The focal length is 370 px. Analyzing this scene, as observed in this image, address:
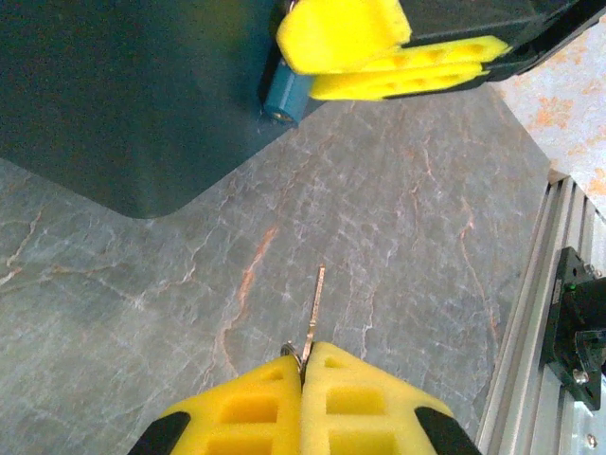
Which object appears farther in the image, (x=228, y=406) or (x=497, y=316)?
(x=497, y=316)

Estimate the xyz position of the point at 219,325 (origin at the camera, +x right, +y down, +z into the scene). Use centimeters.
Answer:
(-3.9, 4.7, 18.2)

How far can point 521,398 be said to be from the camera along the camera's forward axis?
291 mm

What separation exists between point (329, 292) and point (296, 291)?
2.4 centimetres

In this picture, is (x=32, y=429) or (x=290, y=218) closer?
(x=32, y=429)

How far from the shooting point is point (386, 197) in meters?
0.30

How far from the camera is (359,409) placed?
0.236 feet

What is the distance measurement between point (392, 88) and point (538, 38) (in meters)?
0.05

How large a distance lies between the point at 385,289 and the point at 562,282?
27.2 cm

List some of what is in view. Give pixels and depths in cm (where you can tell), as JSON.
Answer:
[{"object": "thin silvery key", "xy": [314, 314]}, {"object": "padlock", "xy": [282, 95], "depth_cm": 11.8}, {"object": "rail", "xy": [540, 314], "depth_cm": 35.9}, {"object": "dark painted box", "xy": [123, 95]}]

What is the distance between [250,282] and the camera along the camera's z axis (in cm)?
20.1

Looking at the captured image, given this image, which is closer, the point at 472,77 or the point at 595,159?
the point at 472,77

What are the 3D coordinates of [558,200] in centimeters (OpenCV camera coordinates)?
(38.6, -4.1, 54.9)

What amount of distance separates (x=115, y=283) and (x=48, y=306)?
0.03 m

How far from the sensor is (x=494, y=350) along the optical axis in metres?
0.30

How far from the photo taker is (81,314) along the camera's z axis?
0.15 metres

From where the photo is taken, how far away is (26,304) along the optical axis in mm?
143

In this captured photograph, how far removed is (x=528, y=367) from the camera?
0.31 meters
